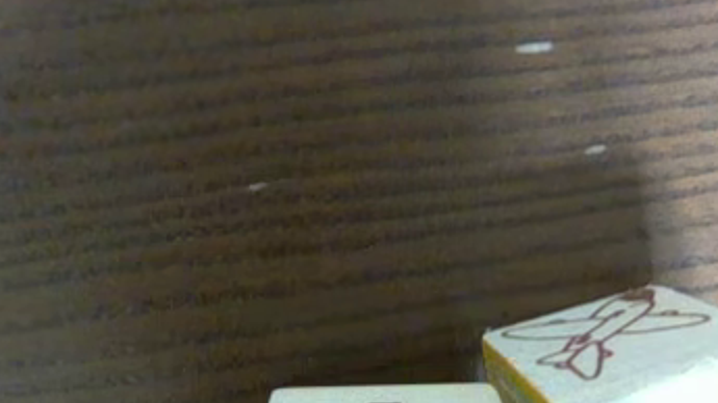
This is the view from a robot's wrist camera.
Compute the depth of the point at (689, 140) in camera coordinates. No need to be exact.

4 inches

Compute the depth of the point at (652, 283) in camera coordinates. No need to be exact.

4 inches

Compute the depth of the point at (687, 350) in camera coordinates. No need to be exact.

3 inches

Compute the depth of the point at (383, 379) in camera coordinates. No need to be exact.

4 inches

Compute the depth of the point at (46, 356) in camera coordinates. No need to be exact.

4 inches

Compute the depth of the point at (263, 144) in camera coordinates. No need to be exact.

4 inches

